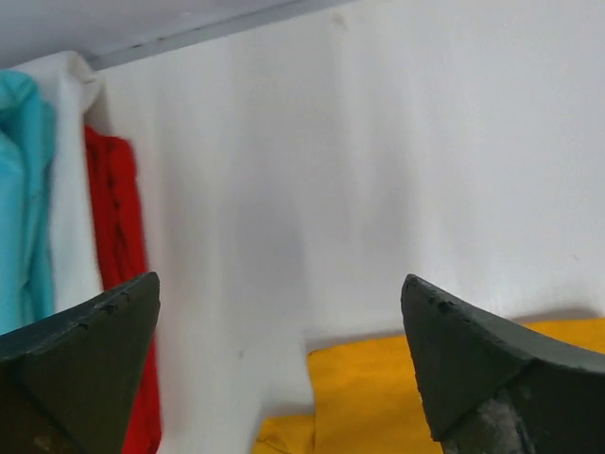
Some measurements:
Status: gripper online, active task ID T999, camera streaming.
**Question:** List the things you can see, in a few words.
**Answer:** Teal, white, red and yellow-orange cloths, a pale surface, two dark gripper fingers

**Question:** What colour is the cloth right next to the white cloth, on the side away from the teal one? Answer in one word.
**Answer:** Red

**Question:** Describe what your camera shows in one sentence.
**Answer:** Two dark gripper fingers are held over a pale surface, with teal, white and red cloths along the left and a yellow-orange cloth at the bottom.

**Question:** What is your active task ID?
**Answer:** T999

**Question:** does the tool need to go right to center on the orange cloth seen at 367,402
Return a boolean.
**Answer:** true

